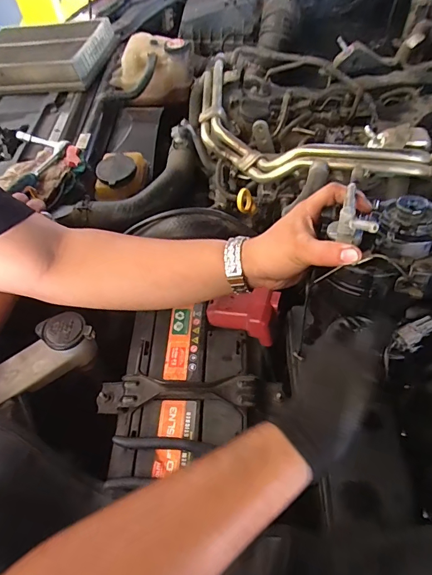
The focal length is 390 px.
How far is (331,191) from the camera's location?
40.3 centimetres

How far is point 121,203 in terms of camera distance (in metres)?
0.612

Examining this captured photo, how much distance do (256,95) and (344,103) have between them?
0.170m

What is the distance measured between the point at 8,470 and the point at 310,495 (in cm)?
31.8

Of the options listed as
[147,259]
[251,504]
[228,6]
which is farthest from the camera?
[228,6]

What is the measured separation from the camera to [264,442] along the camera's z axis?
0.969 feet

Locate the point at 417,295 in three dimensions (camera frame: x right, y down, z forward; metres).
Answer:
(0.184, 0.007, 0.355)

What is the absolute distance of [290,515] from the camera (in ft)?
1.407

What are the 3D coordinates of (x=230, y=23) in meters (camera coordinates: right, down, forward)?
(0.038, -0.713, 1.047)

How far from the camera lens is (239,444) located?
0.298 meters

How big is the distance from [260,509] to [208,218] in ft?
1.221

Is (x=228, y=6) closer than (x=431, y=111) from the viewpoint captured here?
No

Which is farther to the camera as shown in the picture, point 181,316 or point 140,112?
point 140,112

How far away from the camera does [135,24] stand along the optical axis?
3.833 ft

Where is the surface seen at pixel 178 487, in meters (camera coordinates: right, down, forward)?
(-0.026, 0.142, 0.276)

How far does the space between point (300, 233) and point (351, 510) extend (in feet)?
0.919

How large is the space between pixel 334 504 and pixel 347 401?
15.7 centimetres

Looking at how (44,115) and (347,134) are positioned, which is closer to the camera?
(347,134)

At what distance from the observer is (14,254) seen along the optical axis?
469mm

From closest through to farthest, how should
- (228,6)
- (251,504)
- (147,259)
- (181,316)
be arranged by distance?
(251,504) < (147,259) < (181,316) < (228,6)

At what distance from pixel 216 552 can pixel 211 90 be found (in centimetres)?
73.5

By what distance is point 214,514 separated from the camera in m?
0.269

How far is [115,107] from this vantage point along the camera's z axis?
34.98 inches
